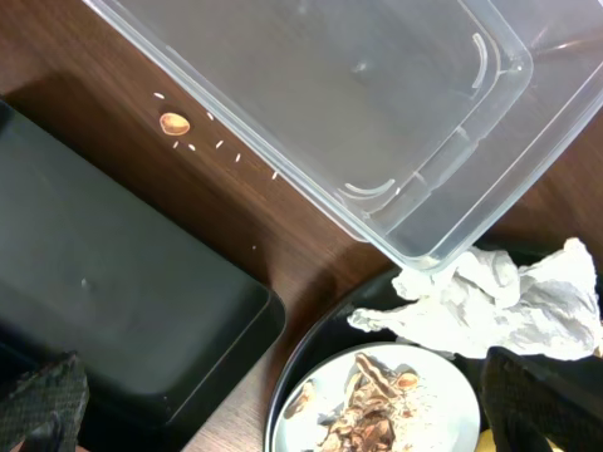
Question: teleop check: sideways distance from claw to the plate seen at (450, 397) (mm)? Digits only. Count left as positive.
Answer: -145

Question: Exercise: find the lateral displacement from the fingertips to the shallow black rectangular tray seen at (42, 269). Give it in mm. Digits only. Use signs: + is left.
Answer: 190

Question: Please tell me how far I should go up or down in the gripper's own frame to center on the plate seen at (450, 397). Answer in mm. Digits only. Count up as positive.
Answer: -223

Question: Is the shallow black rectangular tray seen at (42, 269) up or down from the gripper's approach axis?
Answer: down

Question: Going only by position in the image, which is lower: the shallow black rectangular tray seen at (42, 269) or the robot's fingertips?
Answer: The robot's fingertips

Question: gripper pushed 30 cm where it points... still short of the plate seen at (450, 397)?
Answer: No

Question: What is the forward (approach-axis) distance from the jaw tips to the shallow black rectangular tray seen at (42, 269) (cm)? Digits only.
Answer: 19.5

